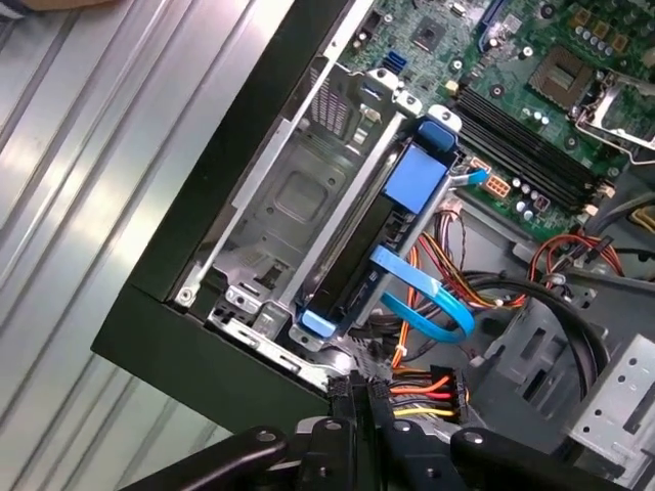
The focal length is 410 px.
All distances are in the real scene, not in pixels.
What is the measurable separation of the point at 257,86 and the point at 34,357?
0.33 metres

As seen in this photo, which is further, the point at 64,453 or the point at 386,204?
the point at 64,453

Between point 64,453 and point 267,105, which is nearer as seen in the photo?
point 267,105

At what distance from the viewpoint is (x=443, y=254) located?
0.943 ft

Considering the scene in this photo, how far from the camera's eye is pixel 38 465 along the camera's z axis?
358 mm

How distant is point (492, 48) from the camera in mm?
325

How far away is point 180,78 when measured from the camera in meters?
0.34

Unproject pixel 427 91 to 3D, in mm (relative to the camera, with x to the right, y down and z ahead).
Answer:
(81, -129, 327)

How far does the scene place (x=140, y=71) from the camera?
33.6cm

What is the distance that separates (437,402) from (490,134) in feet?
0.76

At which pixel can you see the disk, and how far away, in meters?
(394, 219), 0.197 meters

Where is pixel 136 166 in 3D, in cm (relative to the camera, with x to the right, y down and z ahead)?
(-16.2, -7.2, 34.2)

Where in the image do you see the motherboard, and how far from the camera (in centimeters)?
[532, 92], 32.9 centimeters

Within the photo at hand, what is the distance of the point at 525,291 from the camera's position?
28.8cm

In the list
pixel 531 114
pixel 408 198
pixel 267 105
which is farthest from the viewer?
pixel 531 114

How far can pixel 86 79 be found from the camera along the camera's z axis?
1.094 feet

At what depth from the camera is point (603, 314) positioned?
0.884 ft

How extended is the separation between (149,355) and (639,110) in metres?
0.40

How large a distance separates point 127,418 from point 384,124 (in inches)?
13.22
